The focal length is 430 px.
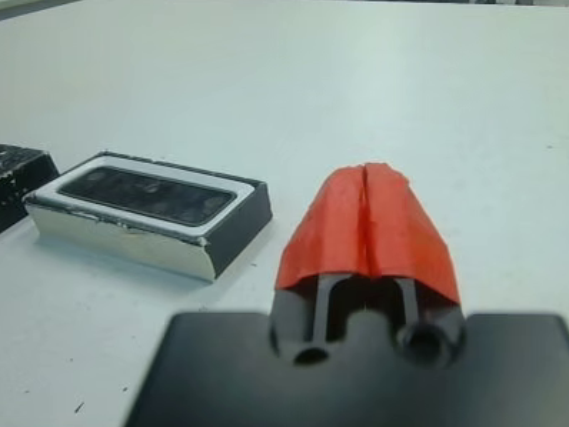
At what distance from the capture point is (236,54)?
466 millimetres

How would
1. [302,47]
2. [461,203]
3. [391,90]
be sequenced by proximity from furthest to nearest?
[302,47] → [391,90] → [461,203]

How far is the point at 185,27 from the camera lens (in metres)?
0.594

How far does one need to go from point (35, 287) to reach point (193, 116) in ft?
0.592

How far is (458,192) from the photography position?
213 mm

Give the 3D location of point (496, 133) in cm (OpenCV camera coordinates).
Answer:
(13.8, -5.3, 25.9)

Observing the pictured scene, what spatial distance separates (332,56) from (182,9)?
0.378m

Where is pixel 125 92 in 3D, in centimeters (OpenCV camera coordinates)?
(-13.6, -10.6, 40.2)

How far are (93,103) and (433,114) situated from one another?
11.00 inches

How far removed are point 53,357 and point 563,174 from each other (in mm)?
248

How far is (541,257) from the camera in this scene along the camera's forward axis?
6.55 inches

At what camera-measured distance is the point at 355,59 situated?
418 mm

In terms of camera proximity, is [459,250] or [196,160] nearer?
[459,250]

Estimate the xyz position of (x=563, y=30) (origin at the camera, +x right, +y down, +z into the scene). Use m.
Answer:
(0.309, -0.205, 0.430)

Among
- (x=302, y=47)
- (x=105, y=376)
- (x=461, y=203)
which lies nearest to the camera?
(x=105, y=376)

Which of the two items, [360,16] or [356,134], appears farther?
[360,16]

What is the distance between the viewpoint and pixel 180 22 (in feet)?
2.043

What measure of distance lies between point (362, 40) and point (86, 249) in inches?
14.75

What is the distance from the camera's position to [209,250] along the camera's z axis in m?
0.181

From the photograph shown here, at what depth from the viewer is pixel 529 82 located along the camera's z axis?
1.059ft

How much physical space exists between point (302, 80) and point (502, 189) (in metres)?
0.226

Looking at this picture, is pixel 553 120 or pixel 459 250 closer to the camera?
pixel 459 250

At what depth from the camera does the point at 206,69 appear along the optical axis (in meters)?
0.435
